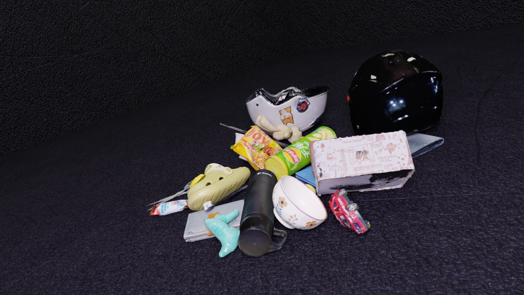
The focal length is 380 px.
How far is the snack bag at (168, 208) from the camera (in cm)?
92.4
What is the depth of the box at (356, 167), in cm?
78.8
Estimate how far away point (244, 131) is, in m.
1.108
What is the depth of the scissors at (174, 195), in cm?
101.6
